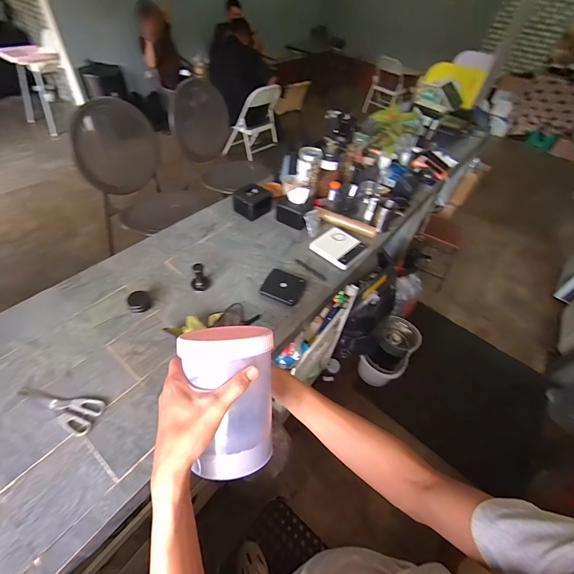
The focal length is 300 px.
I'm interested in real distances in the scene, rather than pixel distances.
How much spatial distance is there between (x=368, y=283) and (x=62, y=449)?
1.365 metres

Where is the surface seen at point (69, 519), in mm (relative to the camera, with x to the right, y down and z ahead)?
(-413, 441, 564)

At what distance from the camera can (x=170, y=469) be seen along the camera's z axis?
1.022 feet

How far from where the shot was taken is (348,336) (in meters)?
1.603

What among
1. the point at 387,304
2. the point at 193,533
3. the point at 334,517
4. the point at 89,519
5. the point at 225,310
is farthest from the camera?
the point at 387,304

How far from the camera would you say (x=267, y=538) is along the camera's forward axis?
130.0 cm

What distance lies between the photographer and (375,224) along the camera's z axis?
1319mm

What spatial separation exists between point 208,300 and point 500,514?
0.802 metres

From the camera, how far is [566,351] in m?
2.169

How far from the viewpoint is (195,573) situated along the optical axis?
31.6cm

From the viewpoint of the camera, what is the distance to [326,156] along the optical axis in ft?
4.238

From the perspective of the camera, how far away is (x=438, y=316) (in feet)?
7.929

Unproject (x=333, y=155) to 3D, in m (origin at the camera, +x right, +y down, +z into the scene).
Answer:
(0.199, -0.561, 1.273)

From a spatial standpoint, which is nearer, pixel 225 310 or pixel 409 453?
pixel 409 453

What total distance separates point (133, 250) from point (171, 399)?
0.873 metres

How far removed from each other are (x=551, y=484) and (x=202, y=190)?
8.303 ft

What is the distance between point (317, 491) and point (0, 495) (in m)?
1.220

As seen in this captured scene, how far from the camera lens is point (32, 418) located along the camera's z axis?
2.151 ft

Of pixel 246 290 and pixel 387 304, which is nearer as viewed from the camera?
pixel 246 290

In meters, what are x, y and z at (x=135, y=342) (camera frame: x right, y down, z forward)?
(-0.414, 0.151, 0.814)

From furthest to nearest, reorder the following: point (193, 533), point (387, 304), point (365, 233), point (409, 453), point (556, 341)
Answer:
point (556, 341) → point (387, 304) → point (365, 233) → point (409, 453) → point (193, 533)

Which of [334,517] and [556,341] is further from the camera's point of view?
[556,341]

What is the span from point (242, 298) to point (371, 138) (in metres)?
1.203
